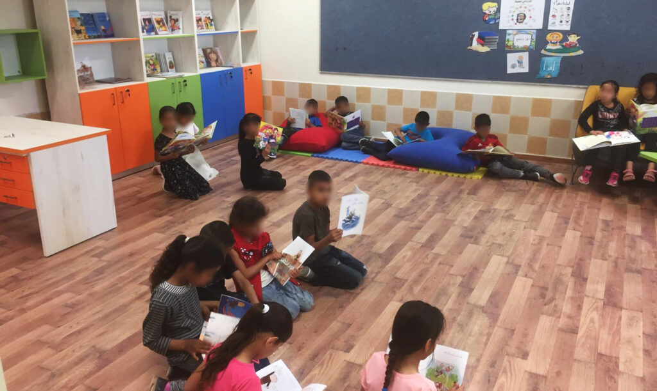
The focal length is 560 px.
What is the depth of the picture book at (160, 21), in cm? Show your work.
Edge pixels: (157, 11), (163, 34)
Physical size ≈ 26.7 cm
Apparent size = √((163 - 157)² + (34 - 11)²) = 24 px
Distance from the camera = focal length × physical size / apparent size = 560 × 26.7 / 24 = 623.0 cm
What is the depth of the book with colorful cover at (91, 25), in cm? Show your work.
Edge pixels: (86, 13), (94, 38)
Physical size ≈ 26.6 cm
Apparent size = √((94 - 86)² + (38 - 13)²) = 26 px
Distance from the camera = focal length × physical size / apparent size = 560 × 26.6 / 26 = 572.9 cm
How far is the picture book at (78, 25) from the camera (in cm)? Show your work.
Edge pixels: (75, 10), (79, 40)
Physical size ≈ 29.1 cm
Apparent size = √((79 - 75)² + (40 - 10)²) = 30 px
Distance from the camera = focal length × physical size / apparent size = 560 × 29.1 / 30 = 543.2 cm
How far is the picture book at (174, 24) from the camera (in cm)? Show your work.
Edge pixels: (173, 11), (175, 34)
Physical size ≈ 27.1 cm
Apparent size = √((175 - 173)² + (34 - 11)²) = 23 px
Distance from the camera = focal length × physical size / apparent size = 560 × 27.1 / 23 = 659.8 cm
